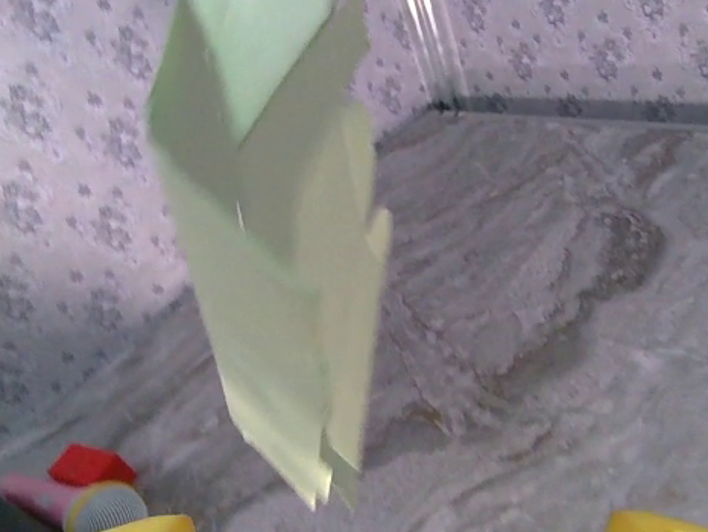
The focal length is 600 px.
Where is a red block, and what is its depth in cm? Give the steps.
Pixel: (82, 465)
Edge pixels: (57, 460), (134, 479)
Apparent size = √((134 − 57)² + (479 − 460)²) = 79 px
True size ≈ 6.5 cm
Depth = focal length × true size / apparent size = 600 × 6.5 / 79 = 49.4 cm
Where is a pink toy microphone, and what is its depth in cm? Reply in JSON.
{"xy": [82, 511], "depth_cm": 39.1}
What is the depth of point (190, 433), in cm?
48.8
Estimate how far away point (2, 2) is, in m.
0.506
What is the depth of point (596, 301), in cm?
44.5
